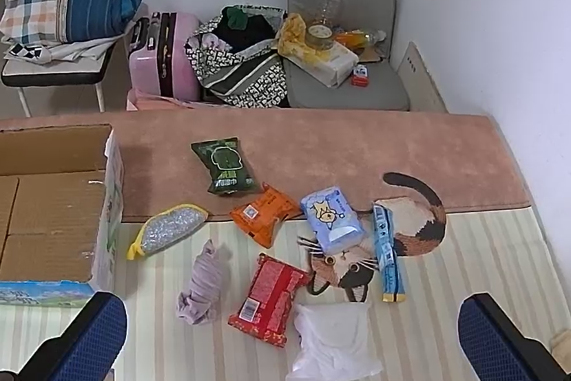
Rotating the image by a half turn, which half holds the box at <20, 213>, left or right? Right
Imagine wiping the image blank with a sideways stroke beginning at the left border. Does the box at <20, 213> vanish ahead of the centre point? Yes
